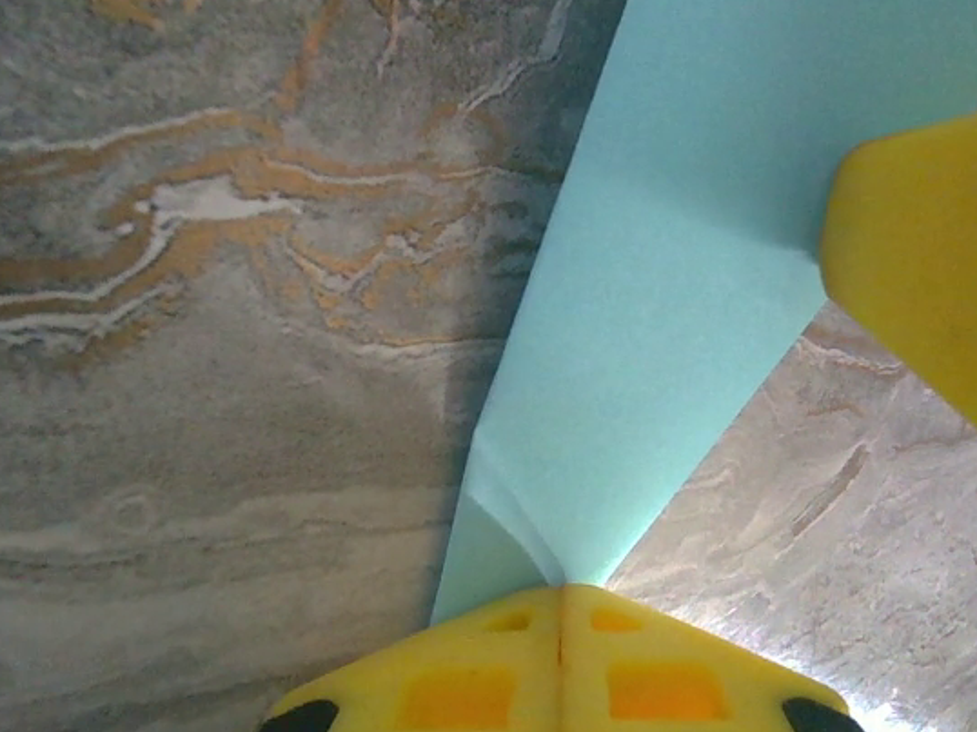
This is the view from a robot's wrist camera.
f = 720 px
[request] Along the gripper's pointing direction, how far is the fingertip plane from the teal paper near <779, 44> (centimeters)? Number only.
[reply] 1.6
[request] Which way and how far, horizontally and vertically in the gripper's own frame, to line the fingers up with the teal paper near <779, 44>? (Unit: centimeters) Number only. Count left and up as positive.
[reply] -2.4, 6.9
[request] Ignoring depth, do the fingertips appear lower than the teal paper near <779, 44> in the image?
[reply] yes
